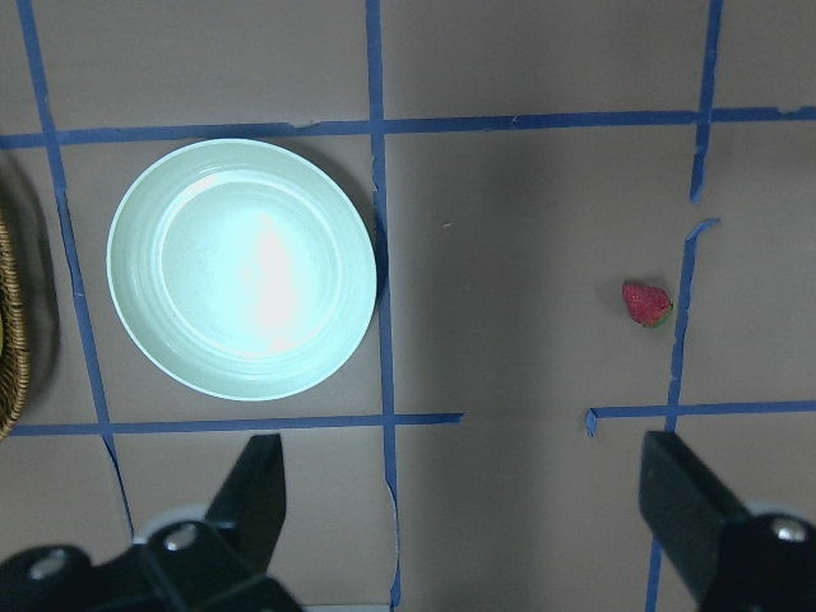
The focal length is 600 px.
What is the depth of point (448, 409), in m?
0.503
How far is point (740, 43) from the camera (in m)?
0.422
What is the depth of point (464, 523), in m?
0.536
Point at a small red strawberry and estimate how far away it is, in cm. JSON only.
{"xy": [650, 306], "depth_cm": 45.2}
